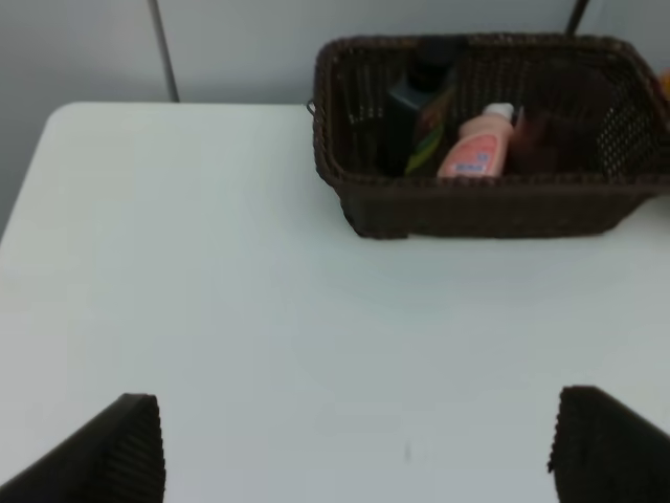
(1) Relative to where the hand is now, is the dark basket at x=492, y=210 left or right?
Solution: Right
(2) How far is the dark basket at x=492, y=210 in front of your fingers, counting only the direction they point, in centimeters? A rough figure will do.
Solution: 38 centimeters
